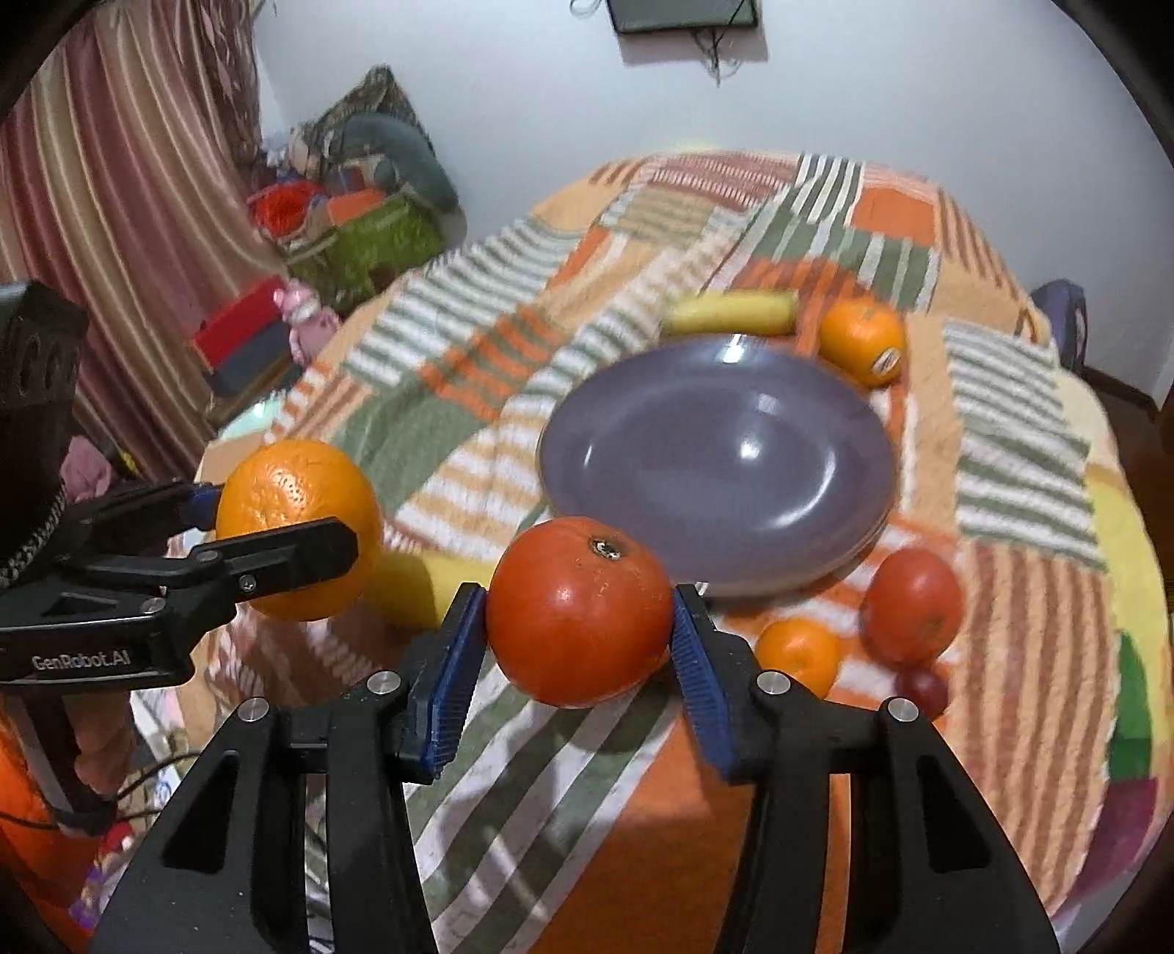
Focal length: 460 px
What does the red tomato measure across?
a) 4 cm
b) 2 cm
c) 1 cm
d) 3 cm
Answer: a)
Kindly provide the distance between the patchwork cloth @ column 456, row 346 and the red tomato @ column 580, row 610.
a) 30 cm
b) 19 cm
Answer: a)
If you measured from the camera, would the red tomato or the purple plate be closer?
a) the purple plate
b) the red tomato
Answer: b)
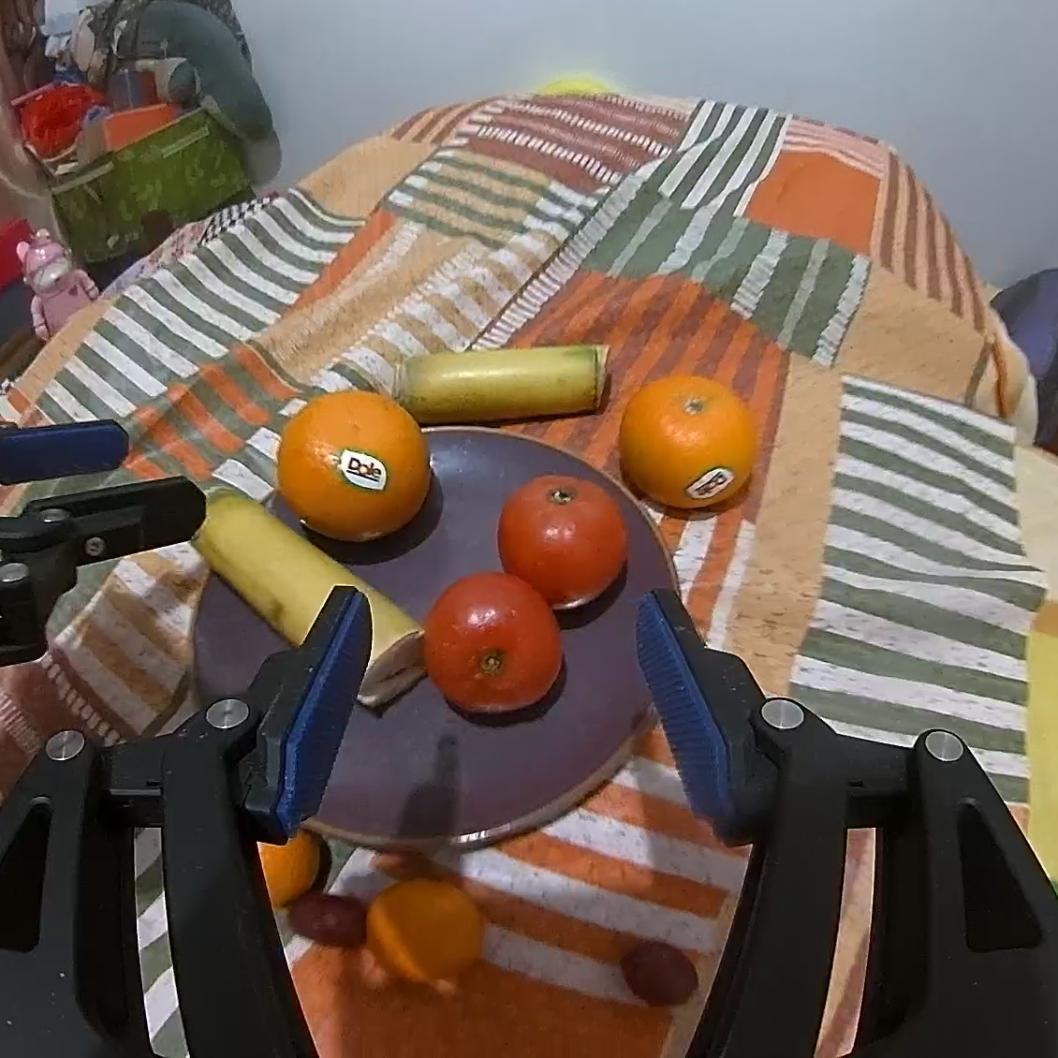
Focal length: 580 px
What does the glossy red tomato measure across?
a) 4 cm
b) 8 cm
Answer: a)
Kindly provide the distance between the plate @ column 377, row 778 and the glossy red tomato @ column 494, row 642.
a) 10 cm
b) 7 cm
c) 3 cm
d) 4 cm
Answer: b)
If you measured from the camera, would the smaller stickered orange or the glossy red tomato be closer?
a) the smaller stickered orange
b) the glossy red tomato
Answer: b)
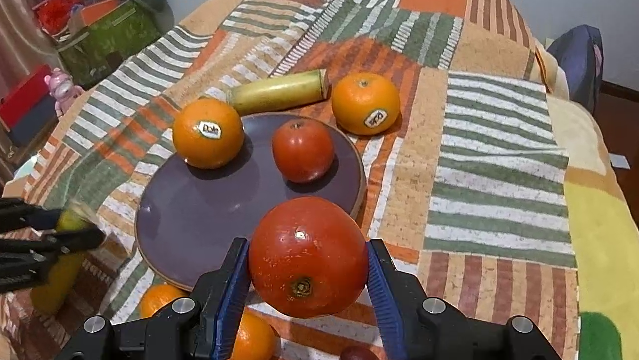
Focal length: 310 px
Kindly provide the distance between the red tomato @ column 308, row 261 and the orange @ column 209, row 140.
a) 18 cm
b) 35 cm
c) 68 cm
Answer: a)
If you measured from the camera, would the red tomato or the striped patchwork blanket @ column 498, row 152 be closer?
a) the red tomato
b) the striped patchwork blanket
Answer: a)
